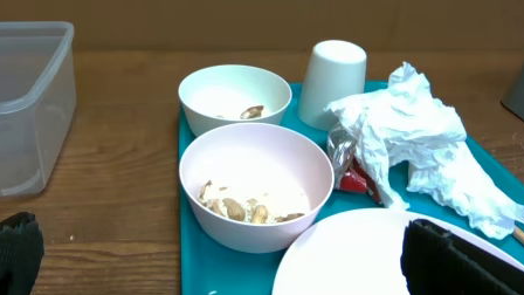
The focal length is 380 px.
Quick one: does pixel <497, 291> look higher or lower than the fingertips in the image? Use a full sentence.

In the image, pixel <497, 291> appears lower than the fingertips.

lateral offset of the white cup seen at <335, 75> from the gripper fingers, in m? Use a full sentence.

To be in line with the white cup seen at <335, 75>, the fingertips should slide 0.115 metres right.

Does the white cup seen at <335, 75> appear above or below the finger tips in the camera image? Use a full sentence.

The white cup seen at <335, 75> appears above the finger tips in the camera image.

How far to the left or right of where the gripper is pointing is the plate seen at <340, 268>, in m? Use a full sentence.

Laterally, the plate lies away from the gripper tips by 0.083 metres right.

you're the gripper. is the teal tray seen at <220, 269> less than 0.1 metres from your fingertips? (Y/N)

N

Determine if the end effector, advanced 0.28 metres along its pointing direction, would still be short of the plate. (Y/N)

N

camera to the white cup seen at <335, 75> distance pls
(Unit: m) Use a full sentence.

The z-distance from the camera to the white cup seen at <335, 75> is 0.393 metres.

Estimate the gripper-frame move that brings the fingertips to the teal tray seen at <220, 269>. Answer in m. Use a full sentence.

In the tool frame, the offset from the fingertips to the teal tray seen at <220, 269> is 0.001 metres left, 0.154 metres down and 0.117 metres forward.

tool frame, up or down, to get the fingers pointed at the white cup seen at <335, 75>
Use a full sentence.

In the gripper frame, the vertical direction toward the white cup seen at <335, 75> is down.

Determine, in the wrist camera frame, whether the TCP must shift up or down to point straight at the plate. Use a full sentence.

To be aimed dead at the plate, I should move in my camera view down.

